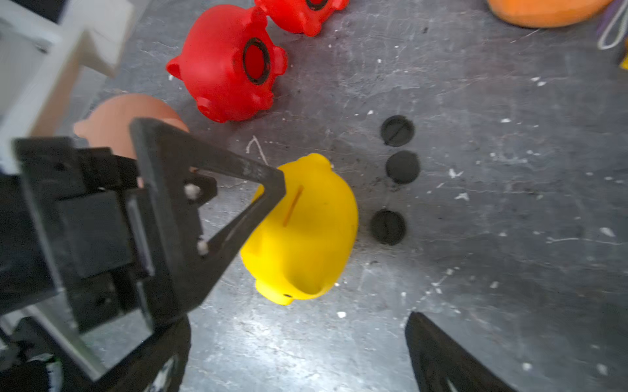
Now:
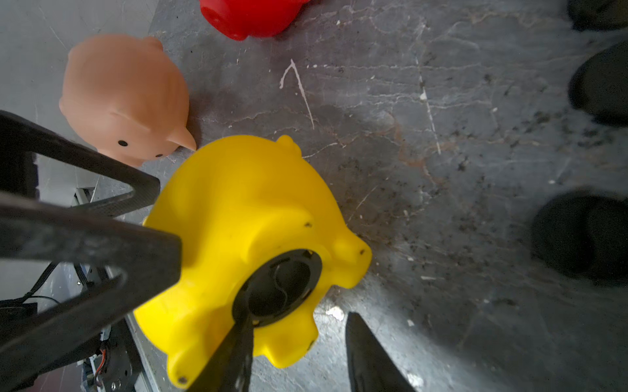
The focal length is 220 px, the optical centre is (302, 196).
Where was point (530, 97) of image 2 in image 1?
[373, 170]
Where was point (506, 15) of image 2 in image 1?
[362, 134]
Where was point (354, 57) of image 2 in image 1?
[294, 141]
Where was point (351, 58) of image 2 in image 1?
[293, 141]
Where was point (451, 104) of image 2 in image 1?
[344, 171]
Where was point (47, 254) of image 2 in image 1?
moved
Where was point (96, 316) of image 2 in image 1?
moved
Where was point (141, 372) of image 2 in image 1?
out of view
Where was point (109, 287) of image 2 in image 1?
moved
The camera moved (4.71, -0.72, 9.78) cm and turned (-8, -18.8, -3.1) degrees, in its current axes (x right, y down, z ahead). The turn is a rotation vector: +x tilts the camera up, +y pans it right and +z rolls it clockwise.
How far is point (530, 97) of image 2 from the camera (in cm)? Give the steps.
In image 1: (373, 170)
Lens distortion: small, but non-square pixels can throw off triangulation
Depth: about 11.1 cm
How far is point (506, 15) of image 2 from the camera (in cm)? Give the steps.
In image 1: (362, 134)
Lens distortion: small, but non-square pixels can throw off triangulation
Depth: about 12.0 cm
